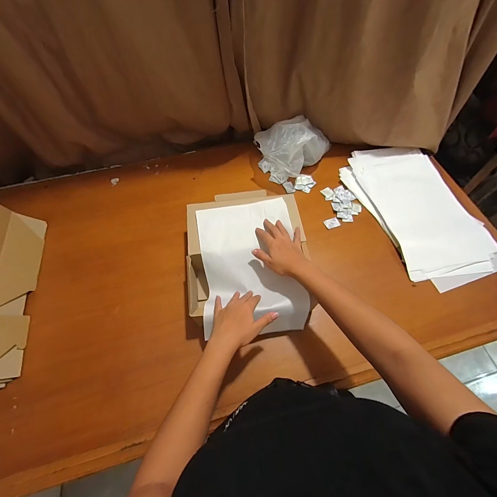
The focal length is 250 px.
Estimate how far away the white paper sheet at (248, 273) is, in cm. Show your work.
Edges: (249, 203), (264, 334)
True size ~ 30.1 cm
Apparent size = sqrt((264 - 249)**2 + (334 - 203)**2) = 132 px
Distance from the camera = focal length * true size / apparent size = 250 * 30.1 / 132 = 57.0 cm
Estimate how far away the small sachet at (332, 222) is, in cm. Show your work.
Edges: (324, 225), (339, 221)
True size ~ 4.3 cm
Apparent size = sqrt((339 - 324)**2 + (225 - 221)**2) = 16 px
Distance from the camera = focal length * true size / apparent size = 250 * 4.3 / 16 = 67.2 cm
